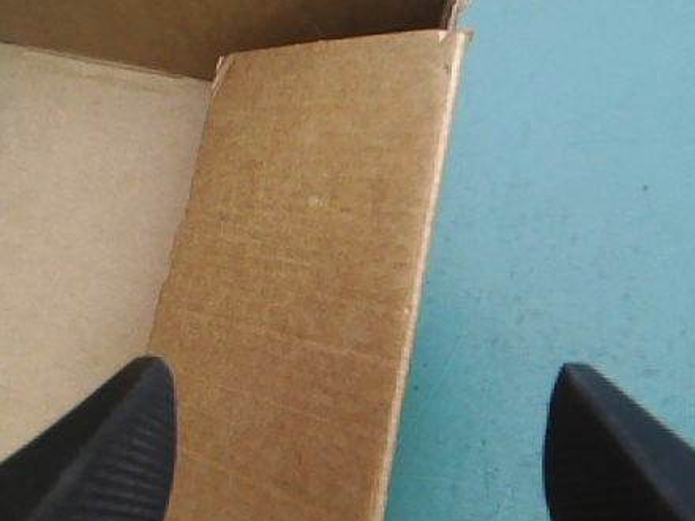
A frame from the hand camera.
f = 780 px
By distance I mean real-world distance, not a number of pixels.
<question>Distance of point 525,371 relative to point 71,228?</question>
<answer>About 179 millimetres.</answer>
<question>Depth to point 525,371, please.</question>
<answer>About 292 millimetres from the camera.</answer>
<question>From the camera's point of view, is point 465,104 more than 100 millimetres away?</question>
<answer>yes</answer>
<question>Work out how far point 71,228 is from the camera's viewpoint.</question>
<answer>About 298 millimetres.</answer>
